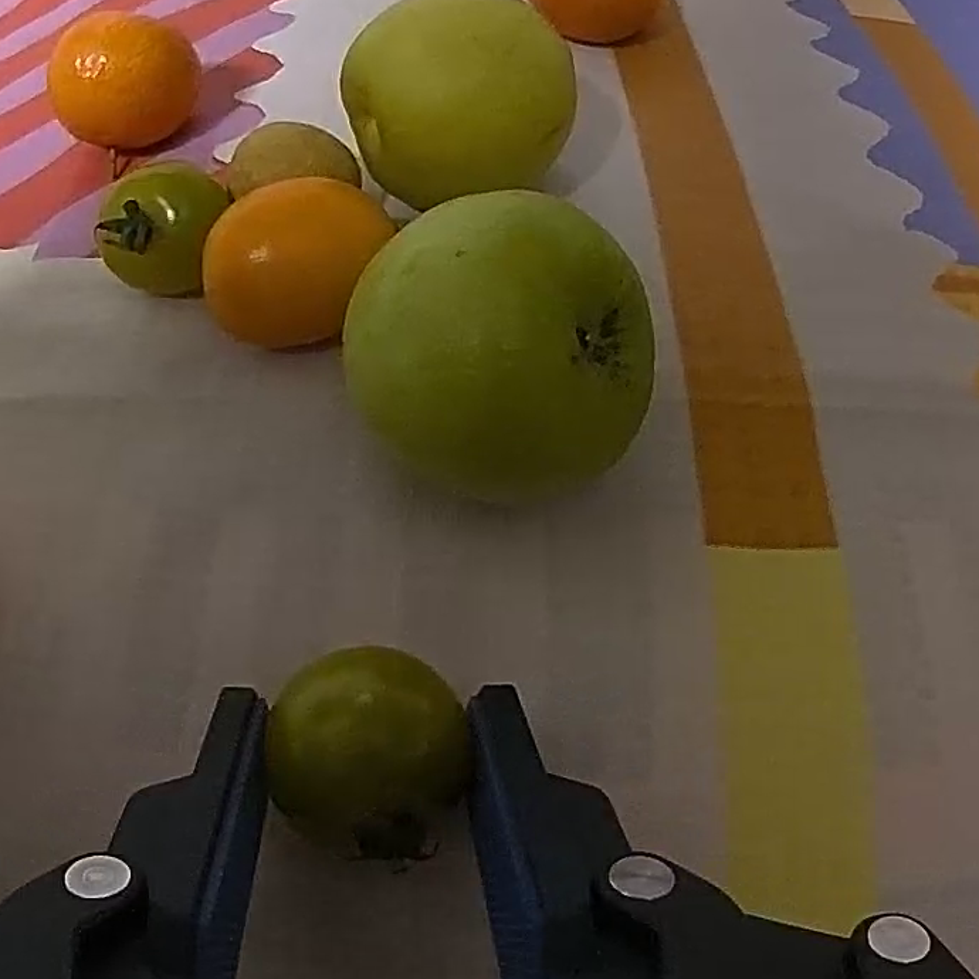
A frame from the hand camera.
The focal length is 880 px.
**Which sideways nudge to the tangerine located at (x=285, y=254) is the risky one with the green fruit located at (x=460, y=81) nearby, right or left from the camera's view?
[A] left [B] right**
B

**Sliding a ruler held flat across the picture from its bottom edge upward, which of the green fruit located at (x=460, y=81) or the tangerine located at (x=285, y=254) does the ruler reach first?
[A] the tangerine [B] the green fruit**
A

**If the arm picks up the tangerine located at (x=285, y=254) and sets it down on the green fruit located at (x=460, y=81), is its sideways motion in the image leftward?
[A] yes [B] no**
B

